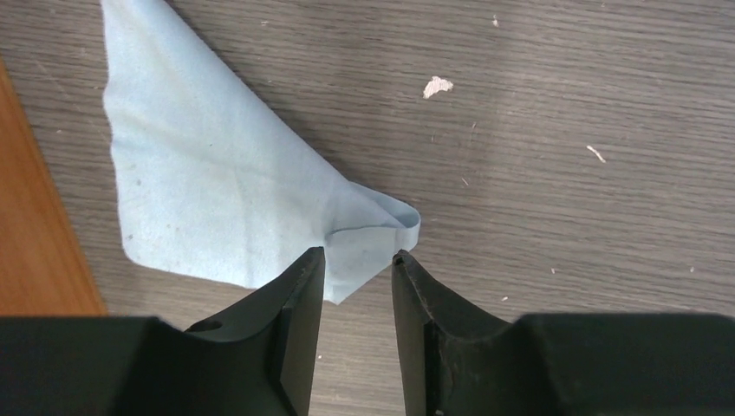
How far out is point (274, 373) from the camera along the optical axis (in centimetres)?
7.3

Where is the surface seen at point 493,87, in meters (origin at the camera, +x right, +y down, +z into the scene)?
(0.046, -0.044, 0.131)

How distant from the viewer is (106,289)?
0.177 metres

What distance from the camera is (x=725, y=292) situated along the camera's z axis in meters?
0.159

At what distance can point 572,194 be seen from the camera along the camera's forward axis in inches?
5.73

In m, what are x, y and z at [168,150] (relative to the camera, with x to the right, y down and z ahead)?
(-0.076, -0.024, 0.146)

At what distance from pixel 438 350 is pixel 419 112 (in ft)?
0.306

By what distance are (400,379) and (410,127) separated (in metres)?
0.126

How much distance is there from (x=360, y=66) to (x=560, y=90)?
0.070 meters

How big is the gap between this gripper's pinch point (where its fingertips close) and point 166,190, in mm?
82

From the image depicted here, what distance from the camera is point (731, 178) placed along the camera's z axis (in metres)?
0.139

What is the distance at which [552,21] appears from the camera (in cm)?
12.2

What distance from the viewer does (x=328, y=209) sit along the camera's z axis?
5.82 inches

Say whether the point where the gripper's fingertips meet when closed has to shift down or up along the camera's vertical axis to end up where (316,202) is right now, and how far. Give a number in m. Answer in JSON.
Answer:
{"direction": "up", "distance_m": 0.022}

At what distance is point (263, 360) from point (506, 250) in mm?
120

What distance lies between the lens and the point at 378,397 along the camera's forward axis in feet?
0.641

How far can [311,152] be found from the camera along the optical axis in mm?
142

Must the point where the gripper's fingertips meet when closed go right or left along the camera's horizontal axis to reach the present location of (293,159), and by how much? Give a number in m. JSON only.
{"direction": "left", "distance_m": 0.023}

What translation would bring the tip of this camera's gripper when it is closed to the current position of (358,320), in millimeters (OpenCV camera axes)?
(1, 32, 27)

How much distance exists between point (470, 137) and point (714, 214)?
0.336ft

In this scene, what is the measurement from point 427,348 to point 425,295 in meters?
0.021

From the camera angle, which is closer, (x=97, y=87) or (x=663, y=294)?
(x=97, y=87)

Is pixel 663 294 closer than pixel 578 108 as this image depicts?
No

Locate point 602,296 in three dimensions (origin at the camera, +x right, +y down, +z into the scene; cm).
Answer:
(10.6, 3.7, 16.3)
